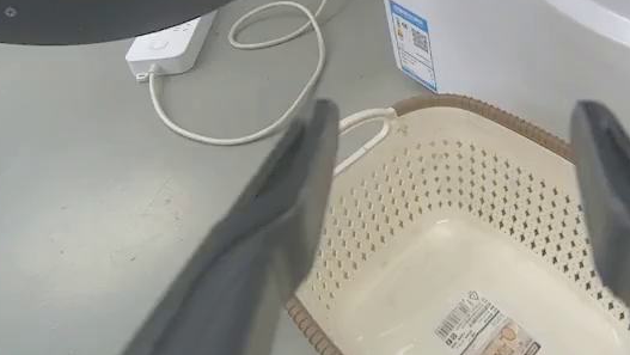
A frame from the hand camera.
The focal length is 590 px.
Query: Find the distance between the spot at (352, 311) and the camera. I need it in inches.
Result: 22.7 inches or so.
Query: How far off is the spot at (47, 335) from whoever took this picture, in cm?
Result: Depth: 66.0 centimetres.
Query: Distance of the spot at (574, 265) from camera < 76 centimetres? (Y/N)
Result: Y
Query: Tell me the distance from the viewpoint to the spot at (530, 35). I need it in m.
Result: Close to 0.483 metres.
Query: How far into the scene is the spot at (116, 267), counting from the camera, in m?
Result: Around 0.696 metres.
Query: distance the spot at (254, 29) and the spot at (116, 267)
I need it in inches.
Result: Best guess: 16.8 inches.
